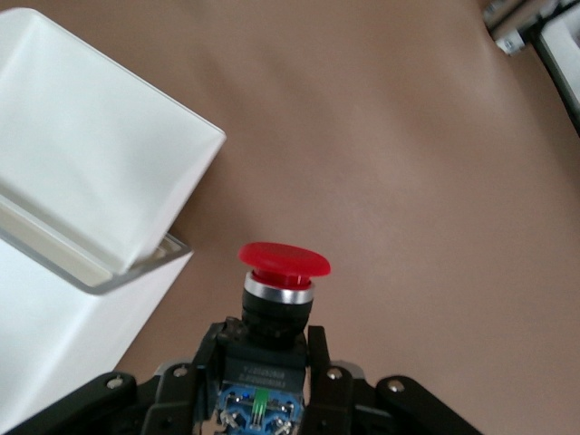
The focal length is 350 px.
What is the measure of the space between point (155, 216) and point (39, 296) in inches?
5.27

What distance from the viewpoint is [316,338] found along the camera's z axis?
143 millimetres

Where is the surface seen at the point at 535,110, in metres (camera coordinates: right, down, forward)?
(0.370, -0.166, 0.529)

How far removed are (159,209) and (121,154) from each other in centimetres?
7.5

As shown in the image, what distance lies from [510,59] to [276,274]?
576 mm

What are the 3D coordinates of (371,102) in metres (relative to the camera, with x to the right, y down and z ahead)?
(0.120, -0.177, 0.533)

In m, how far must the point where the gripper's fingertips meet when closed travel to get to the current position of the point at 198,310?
0.424

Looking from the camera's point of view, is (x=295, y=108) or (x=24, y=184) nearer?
(x=24, y=184)

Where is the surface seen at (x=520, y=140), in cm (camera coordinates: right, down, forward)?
(34.9, -12.1, 53.2)

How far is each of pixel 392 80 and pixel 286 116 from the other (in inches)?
6.70

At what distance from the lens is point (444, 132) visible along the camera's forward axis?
21.00 inches

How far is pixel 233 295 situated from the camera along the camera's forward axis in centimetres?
55.3

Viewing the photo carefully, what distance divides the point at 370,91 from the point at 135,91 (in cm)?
33.1

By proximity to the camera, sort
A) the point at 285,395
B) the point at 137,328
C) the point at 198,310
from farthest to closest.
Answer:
the point at 198,310, the point at 137,328, the point at 285,395

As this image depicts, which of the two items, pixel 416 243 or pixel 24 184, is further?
pixel 416 243

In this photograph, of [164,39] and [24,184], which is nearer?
[24,184]

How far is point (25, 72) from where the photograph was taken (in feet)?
1.292

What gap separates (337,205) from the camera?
543 mm

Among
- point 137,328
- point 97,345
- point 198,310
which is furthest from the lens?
point 198,310

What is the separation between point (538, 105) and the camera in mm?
528

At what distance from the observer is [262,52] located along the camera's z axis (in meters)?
0.533

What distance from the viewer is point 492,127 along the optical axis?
531 mm

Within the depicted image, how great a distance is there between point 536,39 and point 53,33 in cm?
63.5

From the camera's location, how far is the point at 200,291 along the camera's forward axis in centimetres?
55.3

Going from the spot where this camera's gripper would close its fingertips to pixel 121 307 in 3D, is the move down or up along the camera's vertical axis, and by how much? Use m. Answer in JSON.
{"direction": "down", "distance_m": 0.037}

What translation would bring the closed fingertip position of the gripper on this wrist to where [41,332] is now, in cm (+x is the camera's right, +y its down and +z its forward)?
(-20.7, 3.9, 13.8)

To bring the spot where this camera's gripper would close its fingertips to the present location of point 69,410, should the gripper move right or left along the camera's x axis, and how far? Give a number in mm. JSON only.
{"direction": "left", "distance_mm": 52}
